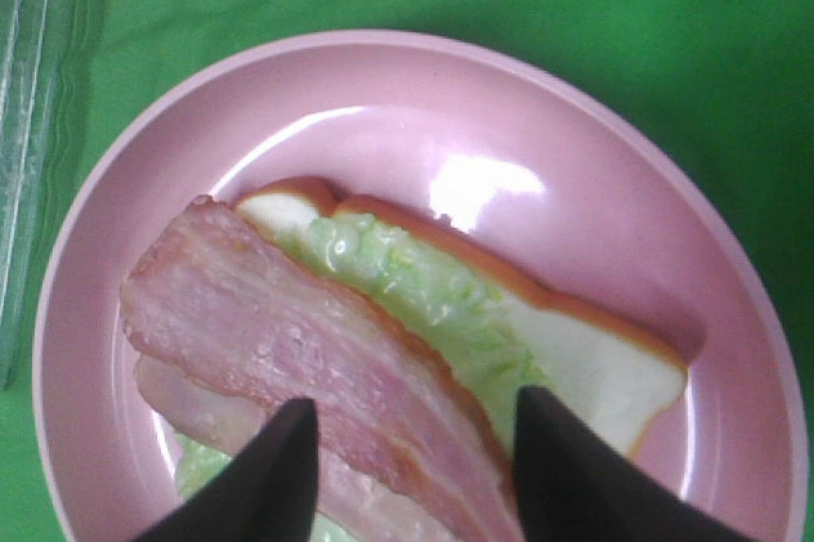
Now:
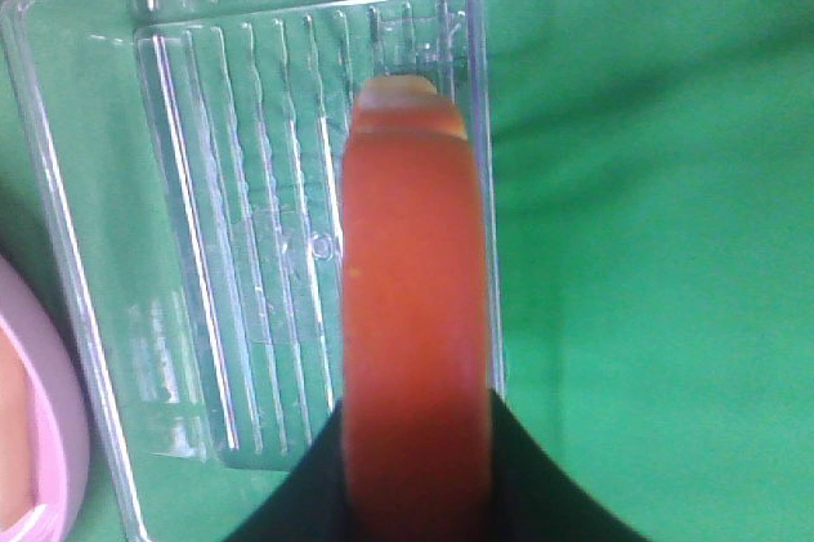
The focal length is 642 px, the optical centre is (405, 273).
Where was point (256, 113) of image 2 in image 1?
out of view
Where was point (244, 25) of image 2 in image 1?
out of view
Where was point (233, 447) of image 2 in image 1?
out of view
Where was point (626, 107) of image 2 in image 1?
out of view
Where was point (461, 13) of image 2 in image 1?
out of view
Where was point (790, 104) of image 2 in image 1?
out of view
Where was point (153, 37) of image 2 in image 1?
out of view
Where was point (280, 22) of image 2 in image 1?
out of view
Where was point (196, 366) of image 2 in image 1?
out of view
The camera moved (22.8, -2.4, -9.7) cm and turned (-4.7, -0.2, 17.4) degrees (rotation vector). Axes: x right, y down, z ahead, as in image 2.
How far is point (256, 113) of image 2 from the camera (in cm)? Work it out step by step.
Match in image 1: out of view, so can't triangulate
Estimated depth ≈ 22.5 cm
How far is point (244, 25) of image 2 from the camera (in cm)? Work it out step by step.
Match in image 1: out of view, so can't triangulate
Estimated depth ≈ 21.7 cm
